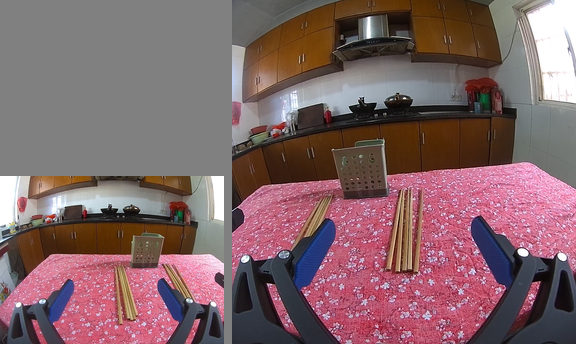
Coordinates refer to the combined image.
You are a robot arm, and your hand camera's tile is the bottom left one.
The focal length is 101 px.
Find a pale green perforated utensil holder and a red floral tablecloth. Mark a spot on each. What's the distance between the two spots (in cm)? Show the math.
Pale green perforated utensil holder: pixel (146, 251), depth ≈ 40.5 cm
Red floral tablecloth: pixel (87, 276), depth ≈ 36.4 cm
Offset in the image plane ≈ 25.2 cm
Depth offset = 40.5 − 36.4 = 4.1 cm
Straight-line distance = √(offset in the image plane² + depth offset²) = √(25.2² + 4.1²) = 25.5 cm
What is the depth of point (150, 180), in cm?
139.1
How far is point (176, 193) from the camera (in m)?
1.743
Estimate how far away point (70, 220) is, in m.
1.613
